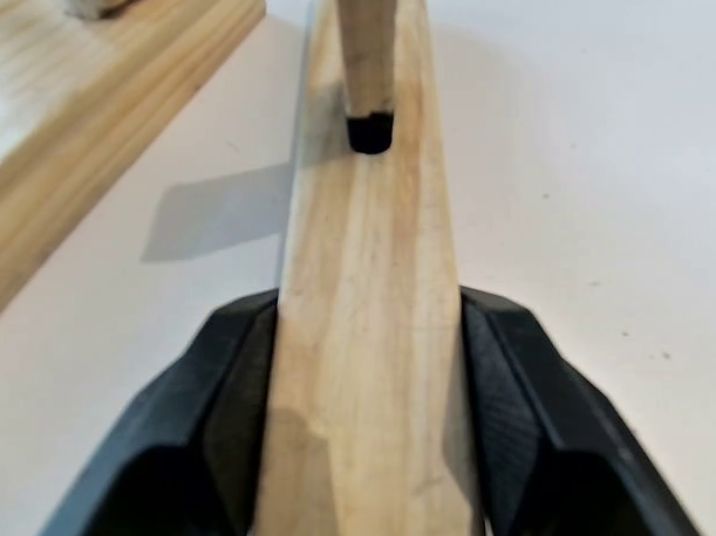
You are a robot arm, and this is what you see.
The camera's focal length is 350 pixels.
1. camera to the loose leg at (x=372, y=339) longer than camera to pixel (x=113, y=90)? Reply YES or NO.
NO
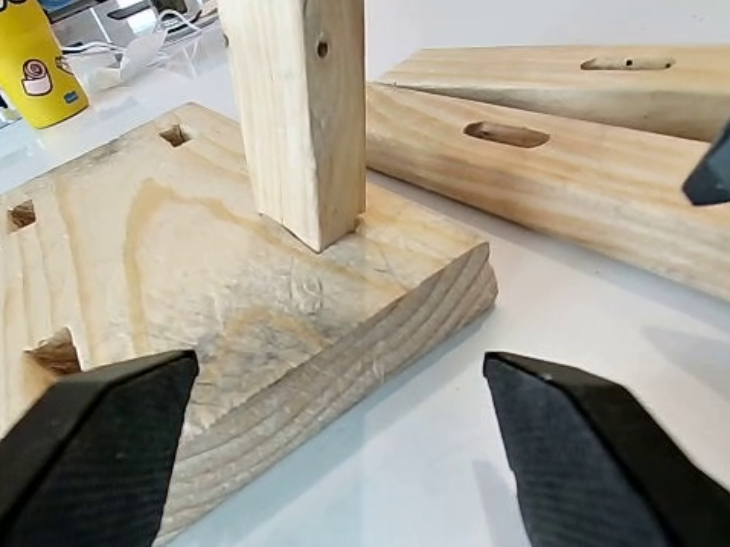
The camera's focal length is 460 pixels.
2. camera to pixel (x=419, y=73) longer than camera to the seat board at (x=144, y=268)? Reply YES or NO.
YES
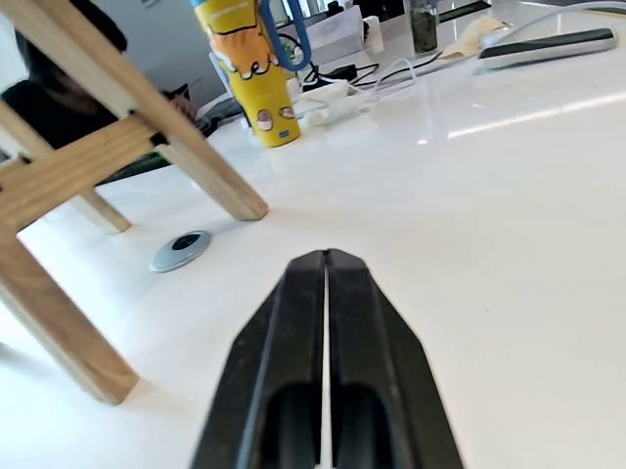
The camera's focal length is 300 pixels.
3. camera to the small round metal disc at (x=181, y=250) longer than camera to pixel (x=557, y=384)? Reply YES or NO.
YES
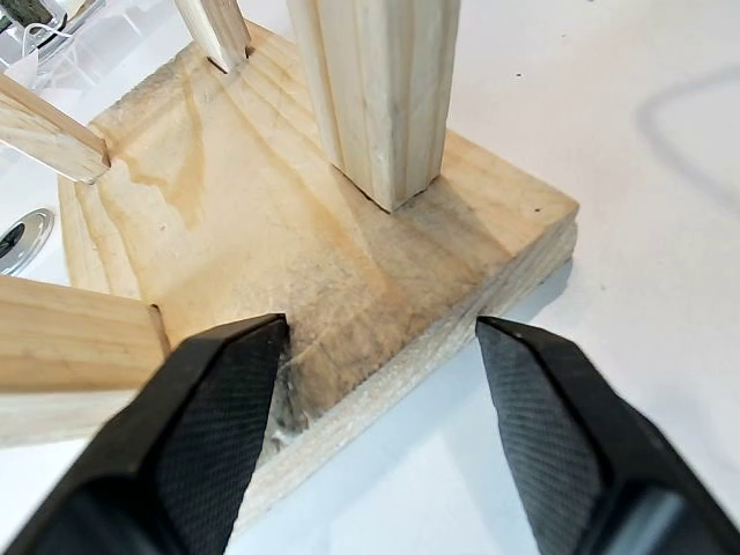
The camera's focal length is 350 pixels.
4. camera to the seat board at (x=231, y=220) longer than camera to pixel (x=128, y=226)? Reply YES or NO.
NO
